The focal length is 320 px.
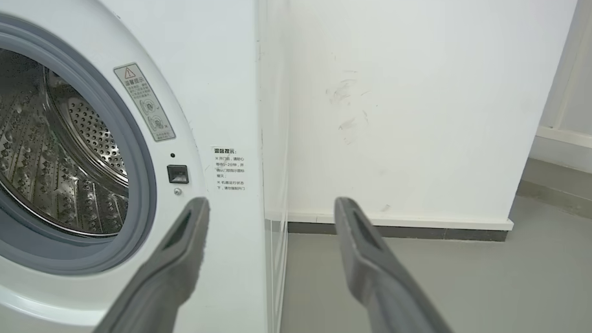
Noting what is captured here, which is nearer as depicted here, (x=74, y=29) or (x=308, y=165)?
(x=74, y=29)

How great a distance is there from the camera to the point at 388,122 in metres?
0.931

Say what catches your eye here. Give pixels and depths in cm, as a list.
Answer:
- white wall [424, 88]: 88.9 cm

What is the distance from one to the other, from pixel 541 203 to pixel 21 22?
1578 millimetres

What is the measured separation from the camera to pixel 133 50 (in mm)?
306

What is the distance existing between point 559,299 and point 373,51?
0.789 metres

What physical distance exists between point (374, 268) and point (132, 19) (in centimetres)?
30.1

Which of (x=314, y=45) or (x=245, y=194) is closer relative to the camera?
(x=245, y=194)

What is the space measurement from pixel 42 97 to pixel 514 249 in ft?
4.344

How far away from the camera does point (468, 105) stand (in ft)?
2.941

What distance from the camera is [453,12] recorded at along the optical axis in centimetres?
81.3

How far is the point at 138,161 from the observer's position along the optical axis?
0.352 metres

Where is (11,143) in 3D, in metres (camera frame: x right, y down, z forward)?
(-0.516, -0.045, 0.527)

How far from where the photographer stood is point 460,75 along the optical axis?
86.9 cm

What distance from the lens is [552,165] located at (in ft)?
4.642

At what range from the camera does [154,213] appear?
0.384 m

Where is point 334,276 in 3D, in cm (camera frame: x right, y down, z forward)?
(10.8, 31.1, 89.6)
